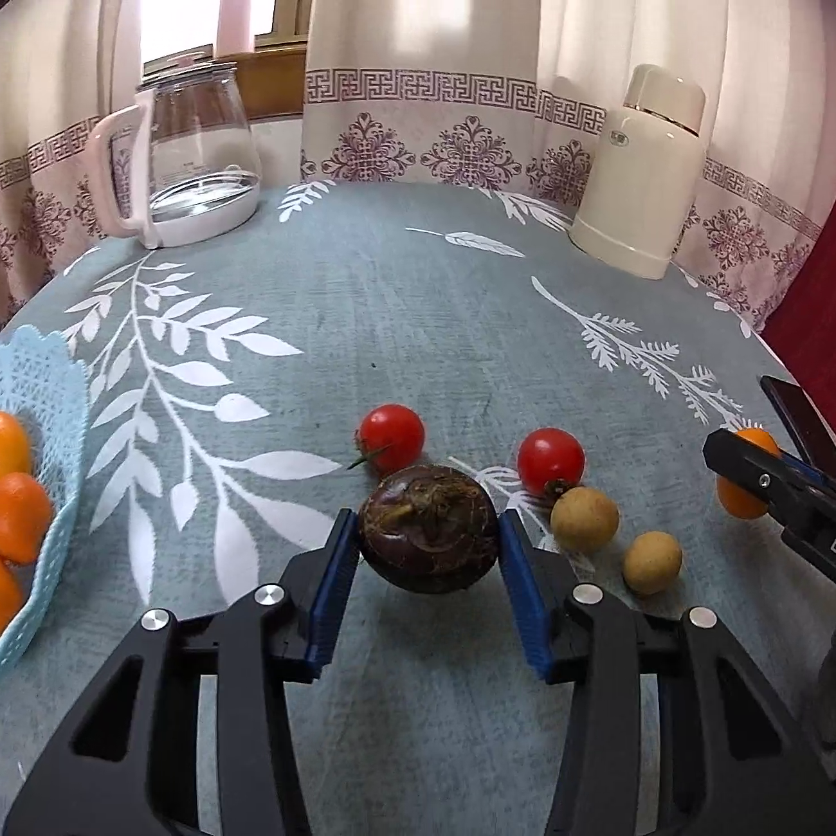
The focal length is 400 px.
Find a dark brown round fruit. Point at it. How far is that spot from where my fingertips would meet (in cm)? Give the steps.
Where the fingertips would meet: at (425, 524), depth ≈ 13.1 cm
Dark brown round fruit: at (427, 527), depth ≈ 10.4 cm
Ahead = object depth - fingertip depth = 10.4 - 13.1 = -2.7 cm
Right of the fingertips ≈ 0.1 cm
Down from the fingertips ≈ -0.6 cm
Distance = √(ahead² + right² + down²) = √((-2.7)² + 0.1² + (-0.6)²) = 2.8 cm
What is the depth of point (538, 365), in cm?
22.6
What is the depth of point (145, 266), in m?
0.272
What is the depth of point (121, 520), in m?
0.128
